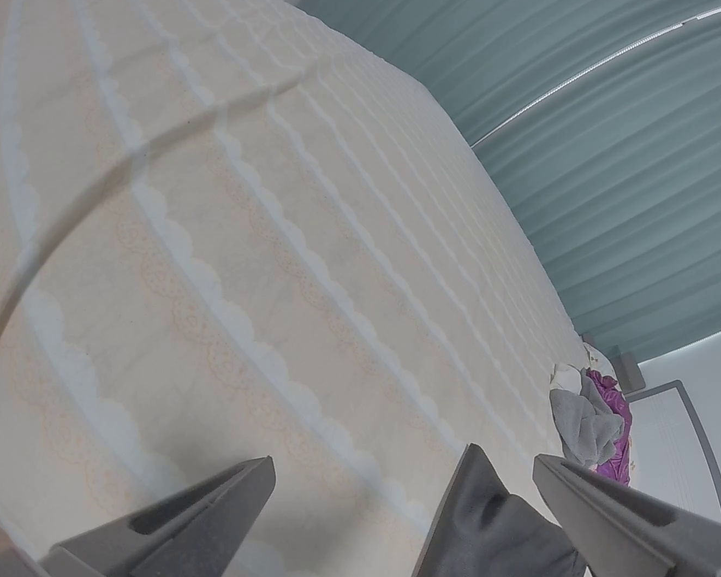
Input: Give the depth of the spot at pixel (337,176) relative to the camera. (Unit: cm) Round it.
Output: 28 cm from the camera.
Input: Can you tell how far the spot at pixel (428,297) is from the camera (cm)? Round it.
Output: 29 cm, roughly.
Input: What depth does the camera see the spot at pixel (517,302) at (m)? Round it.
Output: About 0.53 m.
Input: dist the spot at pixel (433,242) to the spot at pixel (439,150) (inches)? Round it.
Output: They're about 16 in apart.
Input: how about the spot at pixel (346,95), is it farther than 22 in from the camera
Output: no
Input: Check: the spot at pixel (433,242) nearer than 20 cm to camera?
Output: no
